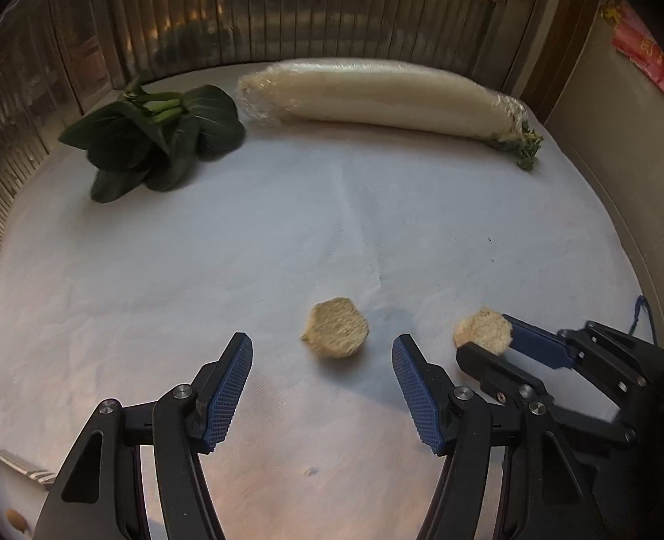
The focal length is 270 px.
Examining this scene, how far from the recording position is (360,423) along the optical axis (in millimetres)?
125

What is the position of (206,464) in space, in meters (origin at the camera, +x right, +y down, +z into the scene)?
(-0.065, 0.102, 0.104)

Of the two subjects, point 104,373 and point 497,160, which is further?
point 497,160

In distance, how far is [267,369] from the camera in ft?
0.440

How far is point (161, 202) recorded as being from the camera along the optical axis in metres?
0.179

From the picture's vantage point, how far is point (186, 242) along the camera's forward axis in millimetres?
165

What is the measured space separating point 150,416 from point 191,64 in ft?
1.468

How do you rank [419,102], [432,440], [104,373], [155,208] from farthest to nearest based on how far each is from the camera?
[419,102]
[155,208]
[104,373]
[432,440]

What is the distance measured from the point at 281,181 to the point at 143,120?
0.401ft

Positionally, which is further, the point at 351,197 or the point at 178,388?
the point at 351,197

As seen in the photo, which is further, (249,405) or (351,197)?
(351,197)

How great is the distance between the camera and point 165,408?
6.3 centimetres

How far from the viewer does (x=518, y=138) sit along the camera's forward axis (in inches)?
9.18

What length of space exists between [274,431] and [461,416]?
0.307ft

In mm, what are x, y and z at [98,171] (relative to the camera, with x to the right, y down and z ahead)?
(-240, -104, 191)

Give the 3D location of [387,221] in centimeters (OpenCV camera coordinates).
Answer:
(3.9, -3.4, 18.7)

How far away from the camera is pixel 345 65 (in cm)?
19.0

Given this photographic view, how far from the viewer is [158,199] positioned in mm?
181

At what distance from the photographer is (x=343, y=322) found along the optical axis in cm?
13.4

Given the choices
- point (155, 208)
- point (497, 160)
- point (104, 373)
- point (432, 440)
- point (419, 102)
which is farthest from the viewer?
point (497, 160)

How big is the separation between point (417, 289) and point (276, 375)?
0.098m

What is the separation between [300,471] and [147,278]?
14.9 cm

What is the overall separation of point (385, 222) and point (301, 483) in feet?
0.559
